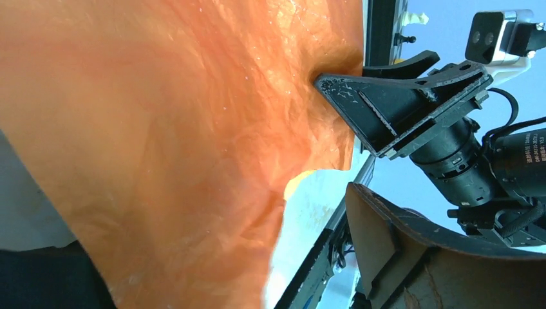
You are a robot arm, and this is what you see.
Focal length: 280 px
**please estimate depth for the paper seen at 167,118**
approx. 0.127 meters

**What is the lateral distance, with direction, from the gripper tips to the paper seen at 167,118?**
0.050 meters left

